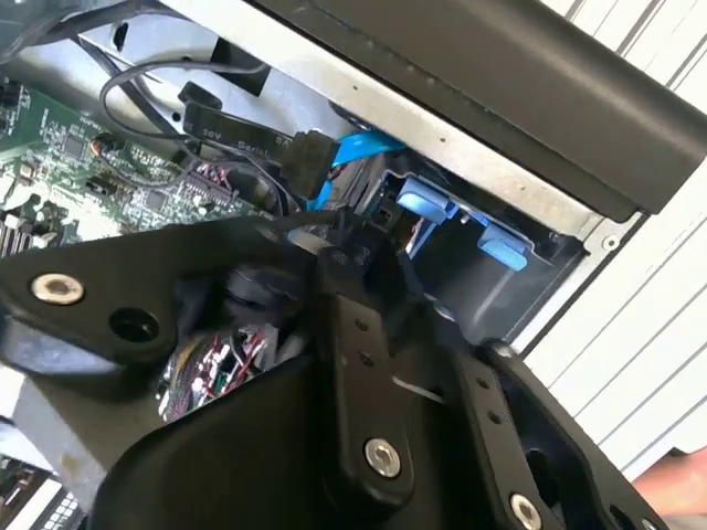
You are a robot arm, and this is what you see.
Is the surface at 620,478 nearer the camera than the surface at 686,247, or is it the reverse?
surface at 620,478
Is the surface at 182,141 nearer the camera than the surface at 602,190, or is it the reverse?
surface at 602,190
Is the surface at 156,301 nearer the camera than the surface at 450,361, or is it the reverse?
surface at 156,301
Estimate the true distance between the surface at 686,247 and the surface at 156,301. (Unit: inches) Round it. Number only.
14
